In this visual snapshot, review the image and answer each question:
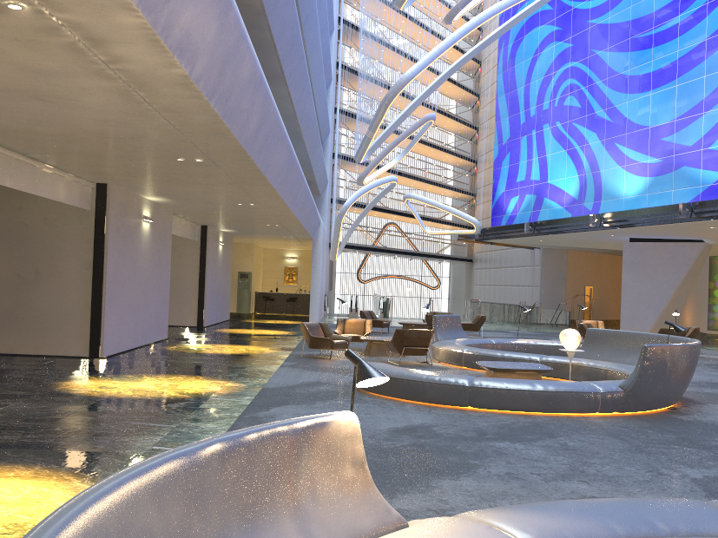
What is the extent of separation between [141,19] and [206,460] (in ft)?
11.9

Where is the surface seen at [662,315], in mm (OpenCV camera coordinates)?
(12641, 1934, 31908)

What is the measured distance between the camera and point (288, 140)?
547 inches

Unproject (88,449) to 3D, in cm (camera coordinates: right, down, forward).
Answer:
(-254, 170, 724)

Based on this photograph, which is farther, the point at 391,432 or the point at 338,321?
the point at 338,321

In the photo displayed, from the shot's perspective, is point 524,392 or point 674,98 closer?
point 524,392

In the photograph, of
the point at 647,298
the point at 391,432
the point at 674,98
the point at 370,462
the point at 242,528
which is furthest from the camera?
the point at 647,298

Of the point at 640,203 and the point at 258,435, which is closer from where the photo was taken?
the point at 258,435

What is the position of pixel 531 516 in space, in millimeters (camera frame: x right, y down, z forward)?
(933, 1339, 4134)

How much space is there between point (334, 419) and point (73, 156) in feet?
31.3

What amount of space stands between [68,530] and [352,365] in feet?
44.4

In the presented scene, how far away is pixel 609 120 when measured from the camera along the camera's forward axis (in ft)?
104

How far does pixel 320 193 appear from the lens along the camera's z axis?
37.9m

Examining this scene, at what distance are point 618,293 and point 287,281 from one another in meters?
22.9

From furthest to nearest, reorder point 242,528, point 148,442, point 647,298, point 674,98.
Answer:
1. point 647,298
2. point 674,98
3. point 148,442
4. point 242,528

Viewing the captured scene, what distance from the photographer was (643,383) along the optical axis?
1041cm

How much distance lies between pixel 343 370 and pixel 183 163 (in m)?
4.99

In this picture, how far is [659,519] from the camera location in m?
4.24

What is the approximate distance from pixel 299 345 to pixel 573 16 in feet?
74.8

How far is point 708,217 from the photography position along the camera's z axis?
24975mm

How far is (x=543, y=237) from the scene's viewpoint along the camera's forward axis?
1433 inches

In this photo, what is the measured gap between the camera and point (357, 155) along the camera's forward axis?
27595 millimetres

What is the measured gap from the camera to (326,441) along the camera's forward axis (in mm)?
3745
